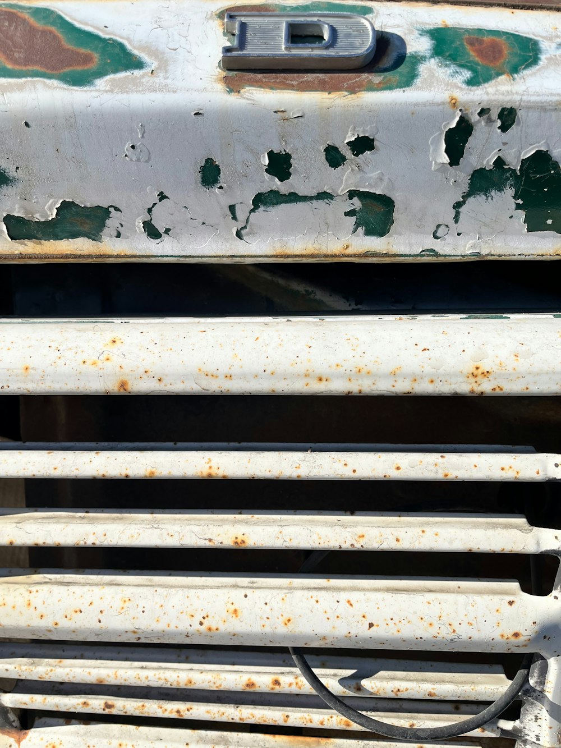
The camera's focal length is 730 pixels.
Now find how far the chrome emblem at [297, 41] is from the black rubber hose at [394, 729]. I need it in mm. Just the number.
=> 414
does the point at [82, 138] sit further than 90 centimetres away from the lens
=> Nope.
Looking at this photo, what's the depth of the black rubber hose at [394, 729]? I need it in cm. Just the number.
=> 44.5
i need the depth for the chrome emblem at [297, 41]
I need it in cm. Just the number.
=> 42.1
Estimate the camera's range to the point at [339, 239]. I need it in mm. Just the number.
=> 469
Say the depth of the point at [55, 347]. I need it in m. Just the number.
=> 0.427
